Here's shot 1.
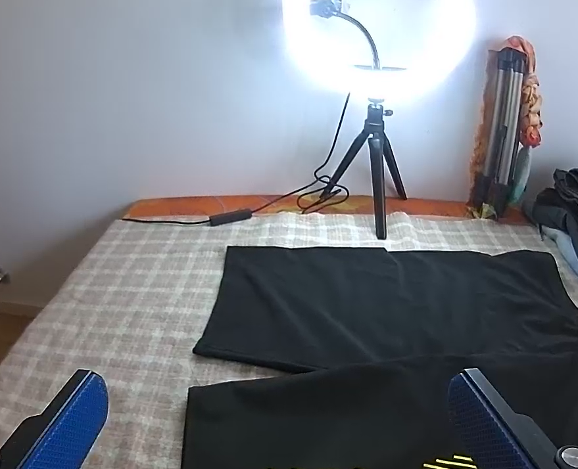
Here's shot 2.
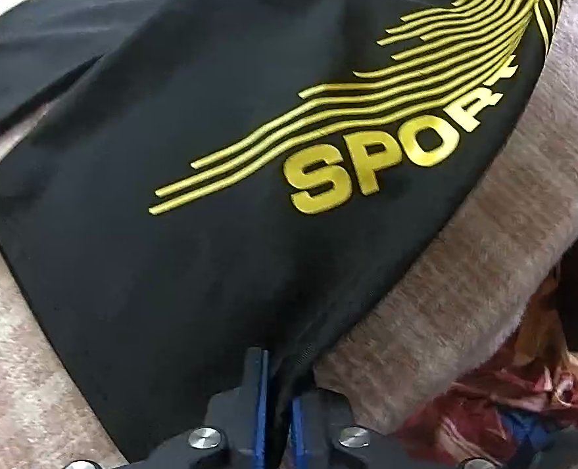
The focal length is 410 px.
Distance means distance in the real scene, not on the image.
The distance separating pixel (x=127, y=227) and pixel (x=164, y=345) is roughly 5.0 cm.
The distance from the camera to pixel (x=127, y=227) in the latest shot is 14.8 cm.
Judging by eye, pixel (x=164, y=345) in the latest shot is 12.8 cm from the camera.
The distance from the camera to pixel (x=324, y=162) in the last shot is 14.7 cm.
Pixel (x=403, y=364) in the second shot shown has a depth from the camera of 12.2 cm.
